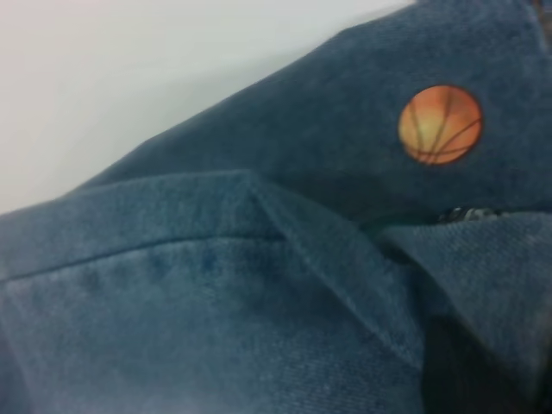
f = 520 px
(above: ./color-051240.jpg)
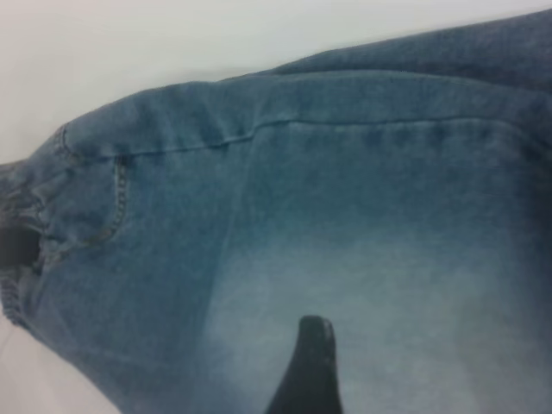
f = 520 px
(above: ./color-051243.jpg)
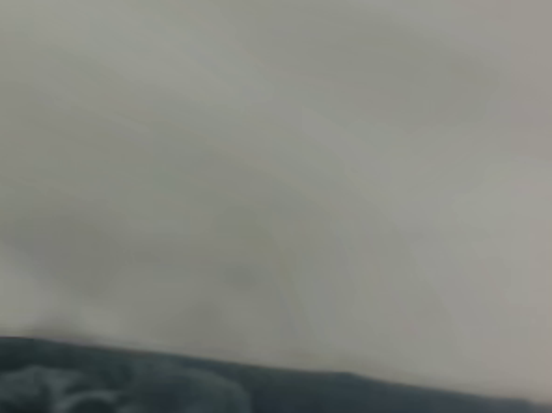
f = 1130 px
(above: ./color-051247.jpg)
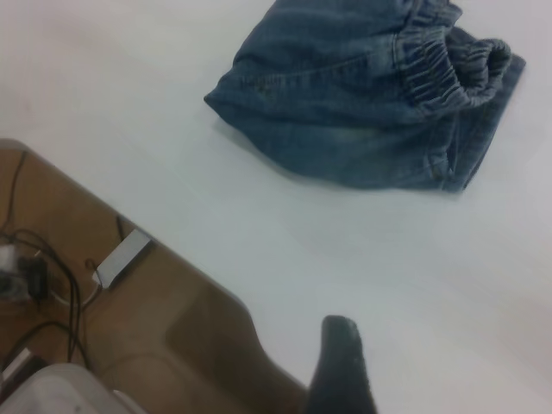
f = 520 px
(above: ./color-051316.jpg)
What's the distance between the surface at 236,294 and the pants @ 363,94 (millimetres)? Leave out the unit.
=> 206
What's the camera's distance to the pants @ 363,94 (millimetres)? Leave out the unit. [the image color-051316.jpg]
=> 452
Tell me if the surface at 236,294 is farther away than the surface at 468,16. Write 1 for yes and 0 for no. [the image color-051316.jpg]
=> 0
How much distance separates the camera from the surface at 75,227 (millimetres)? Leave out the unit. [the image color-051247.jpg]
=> 439
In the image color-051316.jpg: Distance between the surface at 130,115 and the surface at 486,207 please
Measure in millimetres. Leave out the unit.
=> 371
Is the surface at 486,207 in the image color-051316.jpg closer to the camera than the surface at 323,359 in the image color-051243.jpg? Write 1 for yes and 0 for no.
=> 0
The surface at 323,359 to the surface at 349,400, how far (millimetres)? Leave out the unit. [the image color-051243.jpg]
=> 169
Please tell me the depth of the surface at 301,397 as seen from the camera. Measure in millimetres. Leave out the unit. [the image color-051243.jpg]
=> 90
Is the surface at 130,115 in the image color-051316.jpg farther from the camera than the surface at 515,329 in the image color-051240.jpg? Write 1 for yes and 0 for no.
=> 1
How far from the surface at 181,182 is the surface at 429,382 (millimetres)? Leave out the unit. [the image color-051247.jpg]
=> 121
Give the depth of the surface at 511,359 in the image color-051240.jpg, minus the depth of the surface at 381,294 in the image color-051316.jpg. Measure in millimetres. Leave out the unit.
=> -336
